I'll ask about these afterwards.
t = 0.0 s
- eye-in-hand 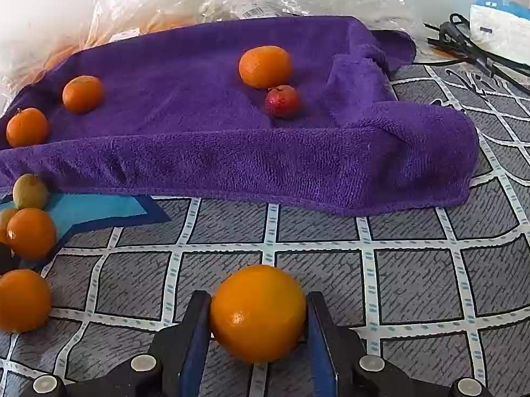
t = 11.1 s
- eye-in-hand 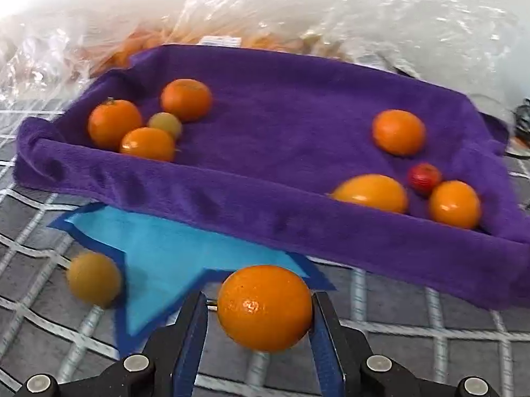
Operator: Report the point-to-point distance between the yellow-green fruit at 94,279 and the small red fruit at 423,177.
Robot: approx. 8.0 in
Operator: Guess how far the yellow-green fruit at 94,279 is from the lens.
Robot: approx. 5.6 in
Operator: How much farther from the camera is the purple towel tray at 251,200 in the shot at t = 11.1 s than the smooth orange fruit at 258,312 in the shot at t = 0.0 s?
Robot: 2.7 in
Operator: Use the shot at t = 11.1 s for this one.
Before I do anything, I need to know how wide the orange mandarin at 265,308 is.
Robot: approx. 1.3 in
